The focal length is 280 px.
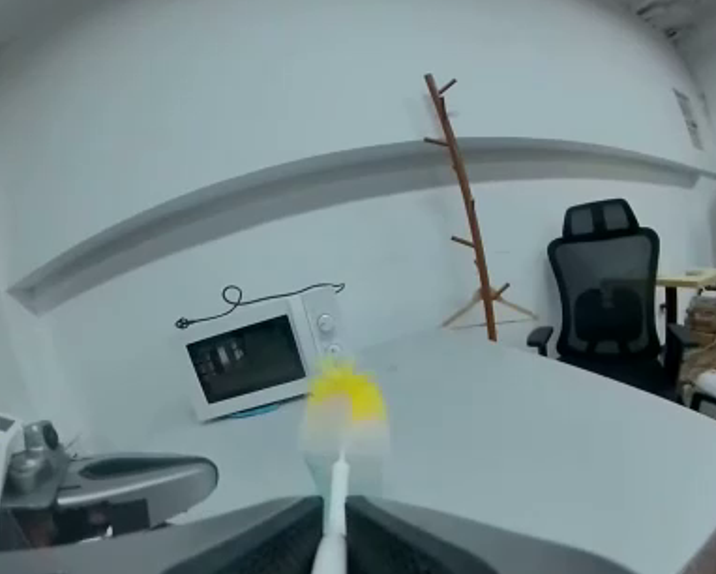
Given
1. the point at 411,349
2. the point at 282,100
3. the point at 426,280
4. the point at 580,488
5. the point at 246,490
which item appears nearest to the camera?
the point at 580,488

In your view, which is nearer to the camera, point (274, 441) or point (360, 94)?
point (274, 441)

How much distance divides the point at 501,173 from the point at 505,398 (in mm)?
1215

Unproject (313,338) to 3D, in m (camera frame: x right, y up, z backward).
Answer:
(-0.101, -0.117, -0.636)

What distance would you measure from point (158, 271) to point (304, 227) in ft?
2.023

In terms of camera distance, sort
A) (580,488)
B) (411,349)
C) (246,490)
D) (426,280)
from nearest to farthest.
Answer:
1. (580,488)
2. (246,490)
3. (411,349)
4. (426,280)

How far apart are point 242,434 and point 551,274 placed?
154.0 centimetres

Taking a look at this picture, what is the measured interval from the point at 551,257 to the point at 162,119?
68.79 inches

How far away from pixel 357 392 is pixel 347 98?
117.3 cm

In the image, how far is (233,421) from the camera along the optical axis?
1.919 ft

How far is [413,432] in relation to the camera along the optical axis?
407 millimetres

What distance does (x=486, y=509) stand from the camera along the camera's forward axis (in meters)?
0.222

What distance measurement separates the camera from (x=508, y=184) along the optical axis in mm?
1315

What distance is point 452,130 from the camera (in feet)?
3.369

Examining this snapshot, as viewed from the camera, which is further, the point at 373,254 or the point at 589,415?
the point at 373,254

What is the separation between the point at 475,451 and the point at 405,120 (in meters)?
1.136

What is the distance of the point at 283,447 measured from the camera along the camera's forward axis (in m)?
0.437

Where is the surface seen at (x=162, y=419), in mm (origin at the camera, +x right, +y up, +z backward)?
(-850, -536, -959)

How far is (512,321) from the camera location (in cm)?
123.9

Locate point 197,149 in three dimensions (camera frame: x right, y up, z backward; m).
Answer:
(-0.559, 0.526, -0.929)

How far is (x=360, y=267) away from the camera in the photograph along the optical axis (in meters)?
1.160

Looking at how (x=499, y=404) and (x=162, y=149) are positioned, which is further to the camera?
(x=162, y=149)

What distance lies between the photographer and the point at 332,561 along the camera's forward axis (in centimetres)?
6.9
